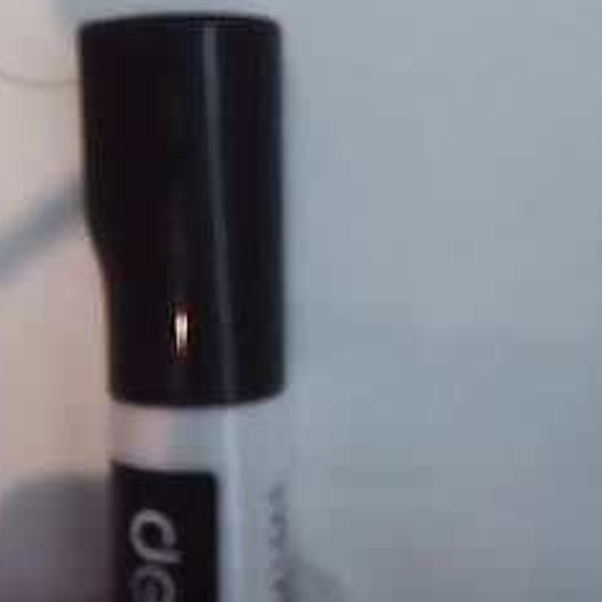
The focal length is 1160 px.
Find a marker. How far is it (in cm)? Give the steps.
Position in the image: (183, 160)
Edge pixels: (113, 416), (280, 413)
Size in pixels = √((280 − 113)² + (416 − 413)²) = 167 px
Physical size ≈ 1.3 cm
Distance from the camera = focal length × physical size / size in pixels = 1160 × 1.3 / 167 = 9.0 cm
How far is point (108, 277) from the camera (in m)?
0.095
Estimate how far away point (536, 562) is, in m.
0.103
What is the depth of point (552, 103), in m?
0.101
